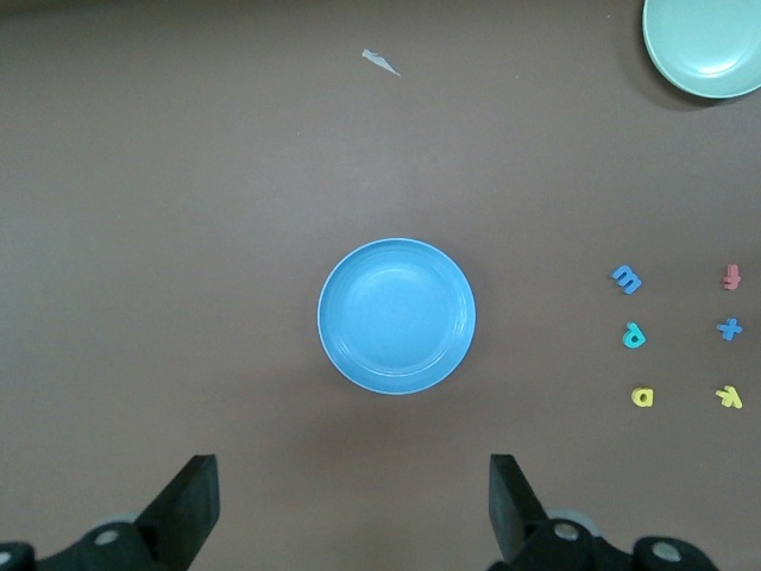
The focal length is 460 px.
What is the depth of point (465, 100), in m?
0.58
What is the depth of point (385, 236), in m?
0.59
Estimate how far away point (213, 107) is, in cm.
57.1
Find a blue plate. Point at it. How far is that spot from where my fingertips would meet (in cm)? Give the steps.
Where the fingertips would meet: pixel (355, 465), depth ~ 16.4 cm
Blue plate: pixel (397, 306), depth ~ 59.2 cm
Forward = object depth - fingertip depth = 59.2 - 16.4 = 42.8 cm
Right of the fingertips ~ 2.8 cm
Down from the fingertips ~ -4.2 cm
Total distance = sqrt(forward**2 + right**2 + down**2) = sqrt(42.8**2 + 2.8**2 + (-4.2)**2) = 43.1 cm
